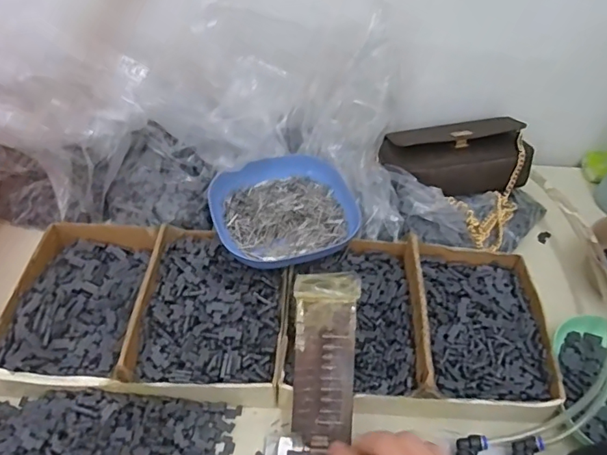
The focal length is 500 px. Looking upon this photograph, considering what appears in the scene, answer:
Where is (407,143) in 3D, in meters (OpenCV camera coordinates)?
(0.121, -0.098, 0.579)

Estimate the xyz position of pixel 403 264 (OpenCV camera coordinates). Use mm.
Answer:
(104, 38, 512)

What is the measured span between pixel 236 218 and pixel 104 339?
164 millimetres

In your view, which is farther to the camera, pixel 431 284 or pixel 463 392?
pixel 431 284

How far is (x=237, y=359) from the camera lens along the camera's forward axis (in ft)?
1.416

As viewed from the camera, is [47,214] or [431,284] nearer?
[431,284]

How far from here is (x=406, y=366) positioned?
1.414 ft

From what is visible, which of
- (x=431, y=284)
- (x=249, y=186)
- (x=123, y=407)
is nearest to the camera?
(x=123, y=407)

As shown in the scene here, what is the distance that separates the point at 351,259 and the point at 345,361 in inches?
5.19

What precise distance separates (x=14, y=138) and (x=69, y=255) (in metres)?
0.121

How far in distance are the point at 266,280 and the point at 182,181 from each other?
0.495ft

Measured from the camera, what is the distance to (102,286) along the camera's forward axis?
1.623 ft

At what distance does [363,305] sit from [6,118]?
36.4 cm

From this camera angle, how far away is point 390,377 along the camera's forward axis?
432 millimetres

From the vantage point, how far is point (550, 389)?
16.64 inches

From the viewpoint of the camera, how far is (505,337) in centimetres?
45.6

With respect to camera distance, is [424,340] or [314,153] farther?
[314,153]

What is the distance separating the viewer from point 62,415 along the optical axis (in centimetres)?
40.2

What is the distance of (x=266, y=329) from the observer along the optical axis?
0.454m

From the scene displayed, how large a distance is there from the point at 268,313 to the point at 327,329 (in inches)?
2.89

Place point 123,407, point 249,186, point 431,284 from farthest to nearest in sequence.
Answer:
1. point 249,186
2. point 431,284
3. point 123,407

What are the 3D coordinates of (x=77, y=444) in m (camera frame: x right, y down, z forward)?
(-0.170, 0.164, 0.387)

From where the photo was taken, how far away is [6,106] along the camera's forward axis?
0.454m
